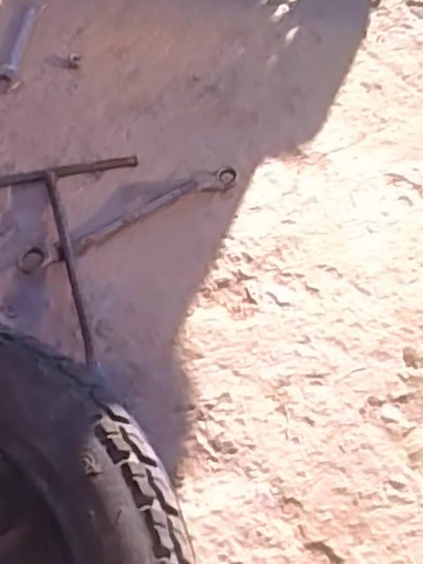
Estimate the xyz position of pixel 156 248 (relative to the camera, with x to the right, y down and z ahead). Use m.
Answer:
(-0.048, -0.029, 0.630)

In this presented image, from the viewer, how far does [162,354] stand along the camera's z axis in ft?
1.93

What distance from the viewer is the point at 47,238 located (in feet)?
2.06

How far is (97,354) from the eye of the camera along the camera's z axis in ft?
1.91

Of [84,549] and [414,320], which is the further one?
[414,320]

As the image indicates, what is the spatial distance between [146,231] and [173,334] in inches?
3.87

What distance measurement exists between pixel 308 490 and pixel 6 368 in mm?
240

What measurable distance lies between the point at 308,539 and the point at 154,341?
0.595ft

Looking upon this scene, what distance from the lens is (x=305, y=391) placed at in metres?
0.59

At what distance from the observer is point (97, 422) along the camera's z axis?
0.43 meters

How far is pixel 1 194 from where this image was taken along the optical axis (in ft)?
2.11

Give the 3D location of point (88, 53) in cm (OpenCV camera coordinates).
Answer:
(-13.3, -24.7, 75.9)

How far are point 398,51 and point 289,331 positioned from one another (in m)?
0.40

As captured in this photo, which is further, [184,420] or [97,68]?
[97,68]

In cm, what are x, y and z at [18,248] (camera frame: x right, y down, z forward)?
(-16.9, -2.9, 61.8)

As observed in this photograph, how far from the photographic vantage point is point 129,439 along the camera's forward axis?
1.413ft

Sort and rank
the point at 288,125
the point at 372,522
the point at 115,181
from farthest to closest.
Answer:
the point at 288,125, the point at 115,181, the point at 372,522

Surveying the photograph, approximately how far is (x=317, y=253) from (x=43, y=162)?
26.8cm

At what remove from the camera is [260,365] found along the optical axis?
0.59 m

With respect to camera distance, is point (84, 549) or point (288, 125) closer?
point (84, 549)

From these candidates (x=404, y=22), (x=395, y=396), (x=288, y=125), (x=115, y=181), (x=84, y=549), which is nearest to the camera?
(x=84, y=549)

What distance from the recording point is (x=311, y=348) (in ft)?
2.00

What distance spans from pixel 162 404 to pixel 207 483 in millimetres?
67
